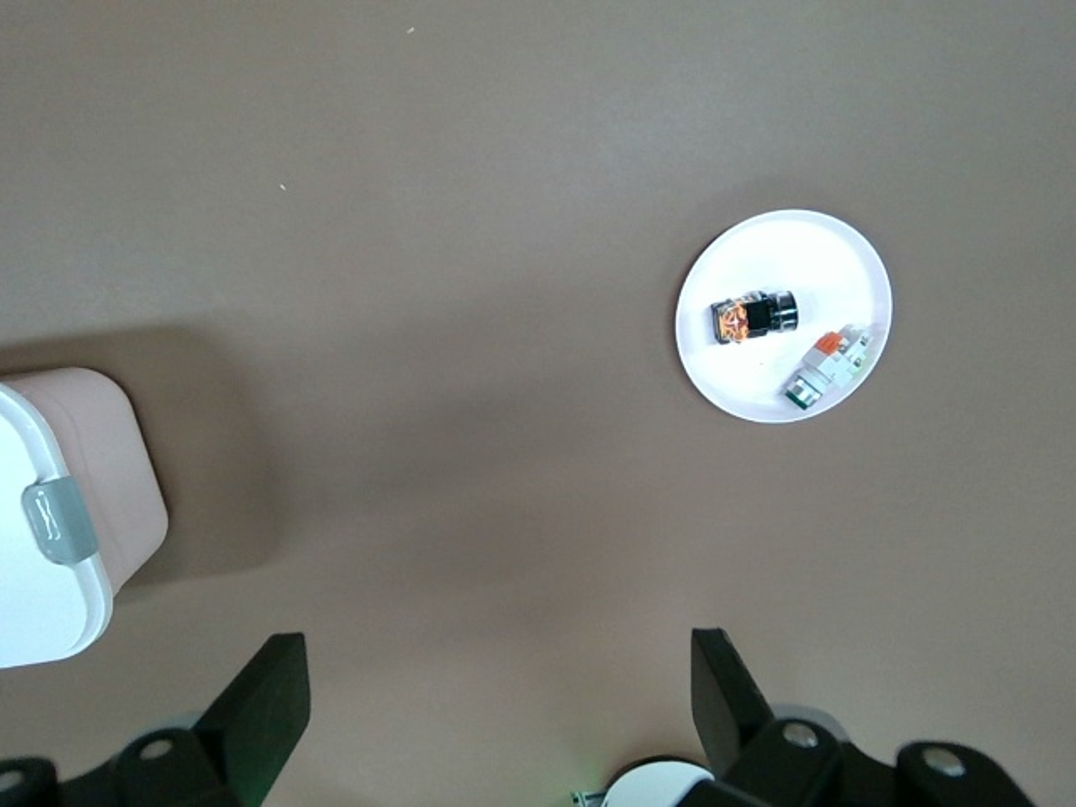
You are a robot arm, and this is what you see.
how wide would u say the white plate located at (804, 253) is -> 18.3 centimetres
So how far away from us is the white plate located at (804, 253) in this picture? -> 55.2 centimetres
